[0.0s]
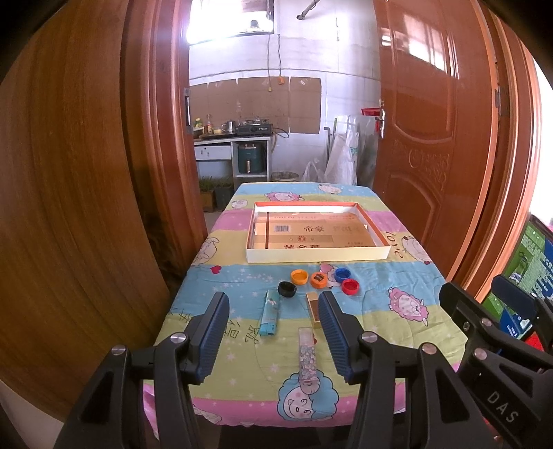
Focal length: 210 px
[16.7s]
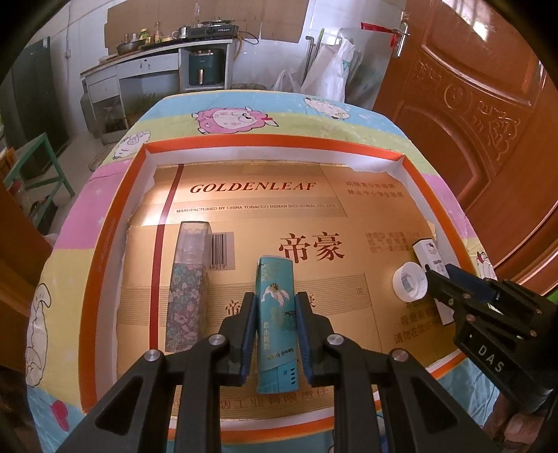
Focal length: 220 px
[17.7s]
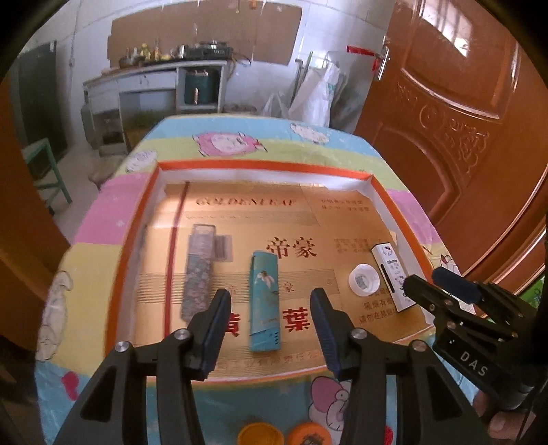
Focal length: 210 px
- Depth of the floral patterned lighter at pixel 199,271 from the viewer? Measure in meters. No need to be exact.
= 0.15
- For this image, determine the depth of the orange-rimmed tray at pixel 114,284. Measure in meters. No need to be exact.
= 0.12
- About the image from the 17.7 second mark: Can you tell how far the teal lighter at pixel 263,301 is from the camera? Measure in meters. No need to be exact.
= 0.15
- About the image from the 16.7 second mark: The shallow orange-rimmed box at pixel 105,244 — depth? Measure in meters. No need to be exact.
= 0.11
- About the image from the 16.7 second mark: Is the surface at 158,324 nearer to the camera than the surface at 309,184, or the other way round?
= surface at 158,324
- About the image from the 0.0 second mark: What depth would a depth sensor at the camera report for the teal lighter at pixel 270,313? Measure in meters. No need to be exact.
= 0.30
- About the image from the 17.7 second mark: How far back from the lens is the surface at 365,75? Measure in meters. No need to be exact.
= 1.02
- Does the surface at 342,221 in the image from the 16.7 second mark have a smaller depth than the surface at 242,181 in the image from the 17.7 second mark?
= yes
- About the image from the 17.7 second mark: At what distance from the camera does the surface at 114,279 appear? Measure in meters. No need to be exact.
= 0.12
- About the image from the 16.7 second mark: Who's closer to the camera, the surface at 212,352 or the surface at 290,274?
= surface at 212,352
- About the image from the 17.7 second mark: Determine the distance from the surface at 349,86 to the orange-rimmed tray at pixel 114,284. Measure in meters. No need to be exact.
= 1.71
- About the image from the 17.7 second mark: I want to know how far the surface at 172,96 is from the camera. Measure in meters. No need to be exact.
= 1.29
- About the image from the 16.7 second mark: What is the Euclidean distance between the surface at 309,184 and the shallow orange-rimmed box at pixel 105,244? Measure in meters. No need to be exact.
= 0.18
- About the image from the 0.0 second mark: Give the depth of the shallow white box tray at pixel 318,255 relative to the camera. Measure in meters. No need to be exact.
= 0.41
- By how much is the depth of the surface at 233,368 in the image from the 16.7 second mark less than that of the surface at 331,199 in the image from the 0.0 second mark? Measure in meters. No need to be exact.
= 0.62
